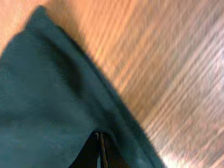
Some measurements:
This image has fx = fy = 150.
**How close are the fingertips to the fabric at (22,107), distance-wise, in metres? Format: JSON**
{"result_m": 0.070}

